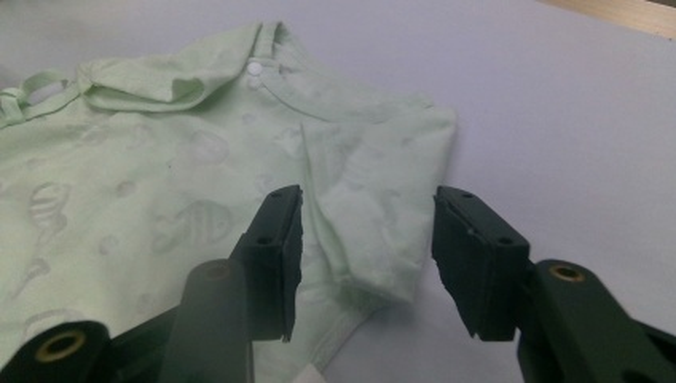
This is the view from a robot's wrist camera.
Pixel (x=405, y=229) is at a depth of 12 cm.
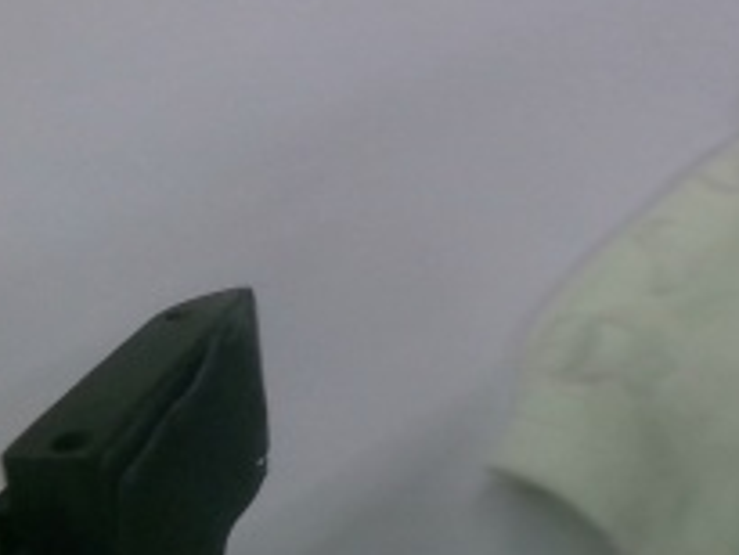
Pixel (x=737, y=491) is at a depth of 12 cm.
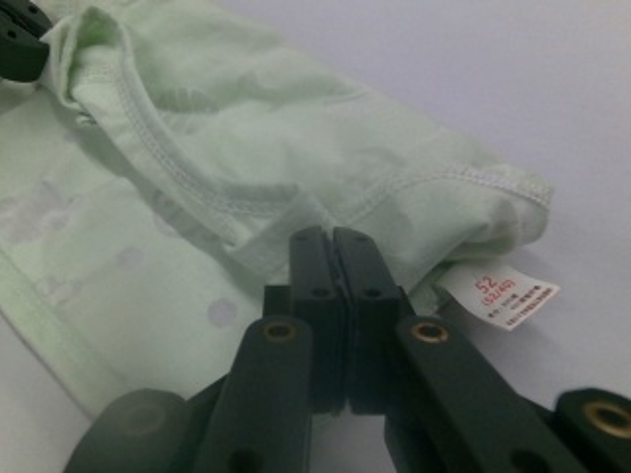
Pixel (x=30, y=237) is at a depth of 13 cm.
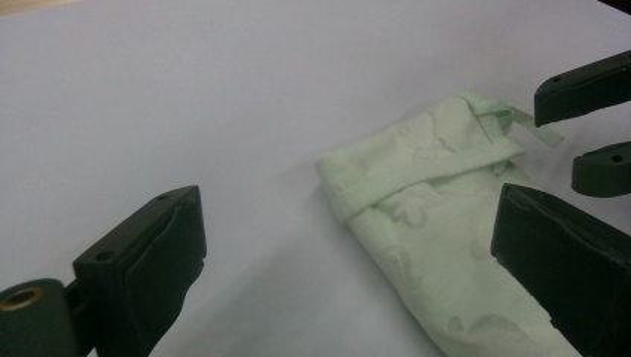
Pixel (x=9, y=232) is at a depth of 13 cm.
